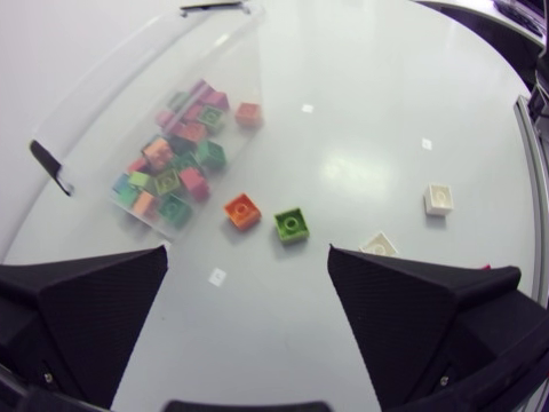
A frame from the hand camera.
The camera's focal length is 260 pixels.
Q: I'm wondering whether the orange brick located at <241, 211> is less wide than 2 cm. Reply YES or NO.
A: NO
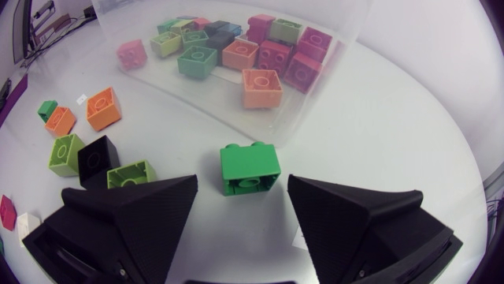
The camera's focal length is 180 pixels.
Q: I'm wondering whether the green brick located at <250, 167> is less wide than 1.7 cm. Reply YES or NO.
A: NO
